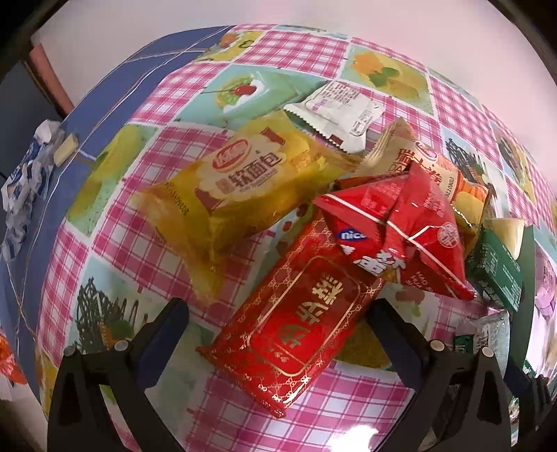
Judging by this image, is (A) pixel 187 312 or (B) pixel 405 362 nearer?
(B) pixel 405 362

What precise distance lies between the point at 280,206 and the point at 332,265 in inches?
1.50

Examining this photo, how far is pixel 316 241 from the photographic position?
0.344 feet

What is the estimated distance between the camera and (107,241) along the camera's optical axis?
0.12m

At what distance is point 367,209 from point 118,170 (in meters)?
0.18

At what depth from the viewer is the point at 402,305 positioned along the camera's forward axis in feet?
0.35

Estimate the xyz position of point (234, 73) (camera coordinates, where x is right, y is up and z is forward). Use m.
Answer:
(-0.046, 0.177, 0.175)

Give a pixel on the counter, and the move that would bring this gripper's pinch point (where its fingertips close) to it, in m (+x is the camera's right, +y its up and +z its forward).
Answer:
(142,225), offset (-0.090, 0.044, -0.008)

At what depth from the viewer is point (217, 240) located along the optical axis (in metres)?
0.08

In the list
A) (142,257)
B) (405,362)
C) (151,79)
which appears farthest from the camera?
(151,79)

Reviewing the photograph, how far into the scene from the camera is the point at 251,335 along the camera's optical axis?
0.09m

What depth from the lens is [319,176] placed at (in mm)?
96

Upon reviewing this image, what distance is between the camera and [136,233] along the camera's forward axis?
121 millimetres

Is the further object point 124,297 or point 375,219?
point 124,297

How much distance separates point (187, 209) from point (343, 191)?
0.06m

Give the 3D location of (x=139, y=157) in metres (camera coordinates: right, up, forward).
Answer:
(-0.114, 0.067, 0.141)

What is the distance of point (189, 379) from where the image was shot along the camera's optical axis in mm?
95

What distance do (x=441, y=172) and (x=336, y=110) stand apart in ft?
0.27
